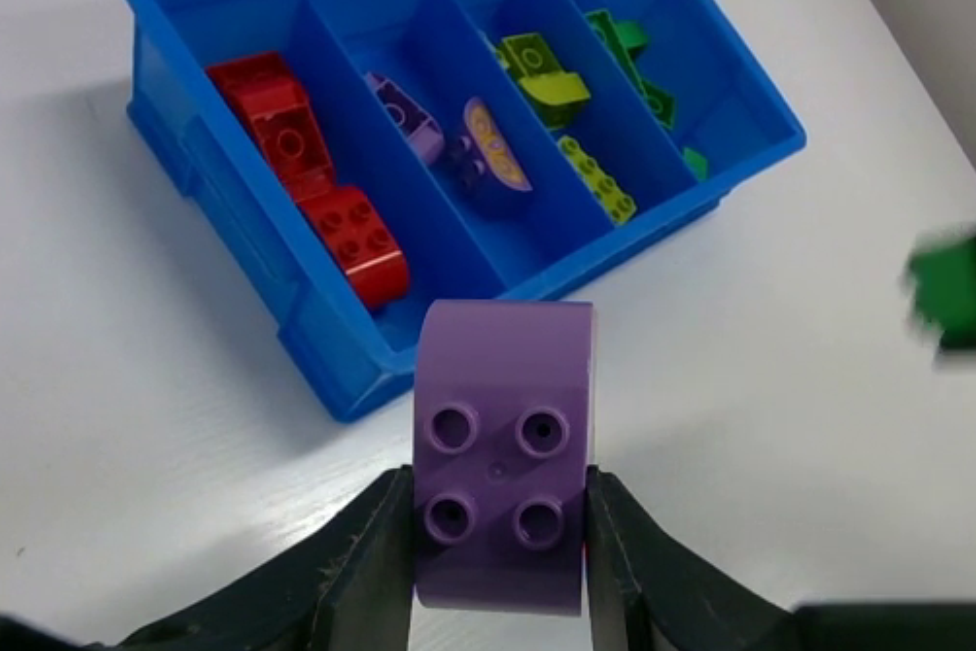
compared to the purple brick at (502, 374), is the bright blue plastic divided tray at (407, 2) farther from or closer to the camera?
Farther
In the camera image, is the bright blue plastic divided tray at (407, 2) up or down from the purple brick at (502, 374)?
Up
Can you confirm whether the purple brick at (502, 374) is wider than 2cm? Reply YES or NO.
YES
